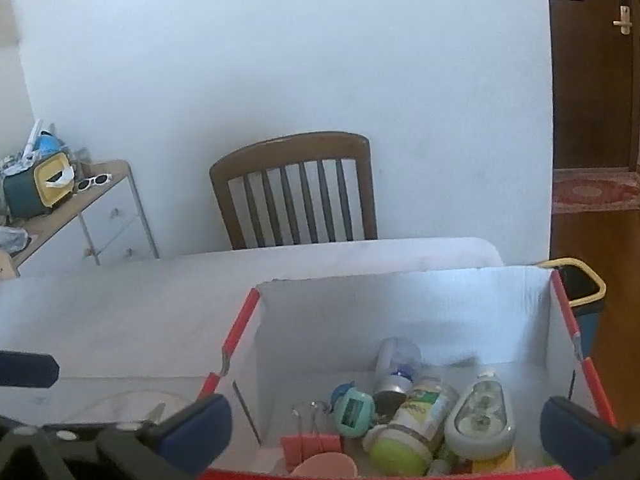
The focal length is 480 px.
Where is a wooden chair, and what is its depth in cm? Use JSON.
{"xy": [293, 190], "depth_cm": 132.4}
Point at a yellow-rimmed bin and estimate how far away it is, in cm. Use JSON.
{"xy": [584, 292], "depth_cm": 138.5}
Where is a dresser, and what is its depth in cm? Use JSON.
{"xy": [78, 229], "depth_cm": 103.0}
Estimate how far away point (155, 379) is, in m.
0.491
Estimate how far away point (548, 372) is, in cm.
43.3
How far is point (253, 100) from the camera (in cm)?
119.3
